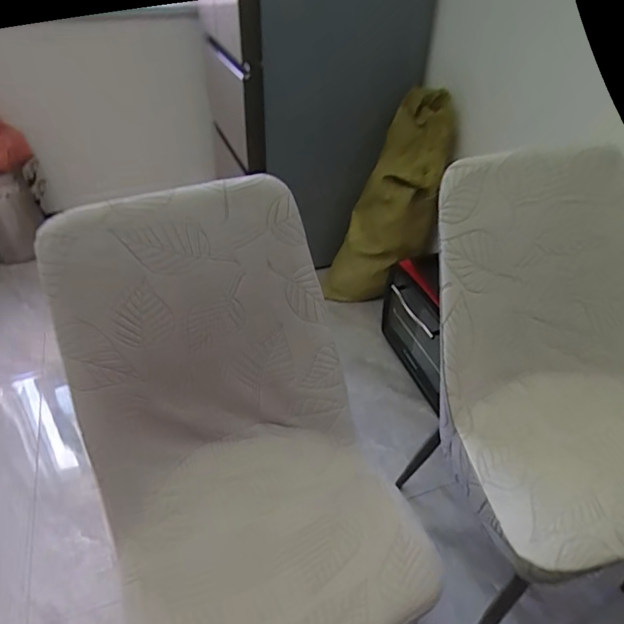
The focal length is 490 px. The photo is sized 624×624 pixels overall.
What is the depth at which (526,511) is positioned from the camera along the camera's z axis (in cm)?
81.5

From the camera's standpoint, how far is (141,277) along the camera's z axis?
2.270ft

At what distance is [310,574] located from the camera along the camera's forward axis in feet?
2.33

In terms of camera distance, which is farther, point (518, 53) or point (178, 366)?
point (518, 53)

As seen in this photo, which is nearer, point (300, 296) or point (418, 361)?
point (300, 296)

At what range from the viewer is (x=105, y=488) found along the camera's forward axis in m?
0.76

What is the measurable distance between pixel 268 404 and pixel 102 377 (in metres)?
0.28

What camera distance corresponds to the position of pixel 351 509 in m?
0.78

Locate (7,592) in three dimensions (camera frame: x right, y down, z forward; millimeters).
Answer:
(-672, 618, 1088)

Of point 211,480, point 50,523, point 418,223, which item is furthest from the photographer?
point 418,223

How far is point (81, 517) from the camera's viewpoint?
1.20 meters

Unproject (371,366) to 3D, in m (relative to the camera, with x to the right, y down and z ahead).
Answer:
(0.195, 0.179, 1.615)

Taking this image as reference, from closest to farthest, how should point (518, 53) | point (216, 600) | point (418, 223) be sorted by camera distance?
point (216, 600) → point (518, 53) → point (418, 223)

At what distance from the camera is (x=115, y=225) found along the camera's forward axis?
0.65 m

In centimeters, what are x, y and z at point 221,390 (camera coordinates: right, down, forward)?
(-14.7, 12.7, 80.3)

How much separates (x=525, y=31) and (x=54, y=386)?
2094mm

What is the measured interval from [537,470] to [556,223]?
440 millimetres

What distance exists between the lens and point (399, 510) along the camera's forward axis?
2.583ft

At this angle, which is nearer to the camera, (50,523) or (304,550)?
(304,550)

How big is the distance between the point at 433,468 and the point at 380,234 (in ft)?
2.63

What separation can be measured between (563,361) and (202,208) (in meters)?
0.69

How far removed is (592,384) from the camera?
0.91 metres

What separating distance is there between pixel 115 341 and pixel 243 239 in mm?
237
